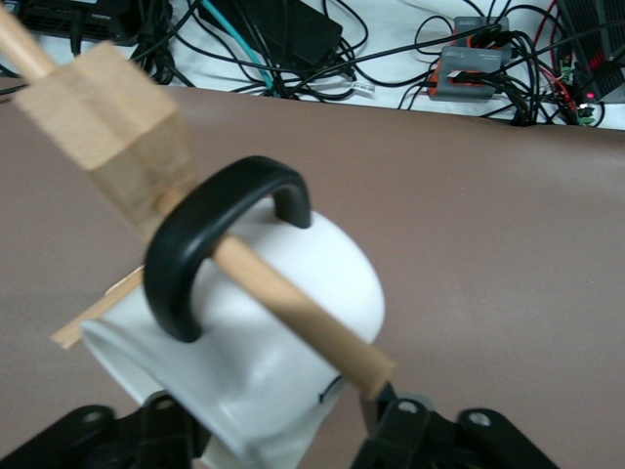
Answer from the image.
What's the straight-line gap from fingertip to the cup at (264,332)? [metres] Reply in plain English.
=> Estimated at 0.064 m.
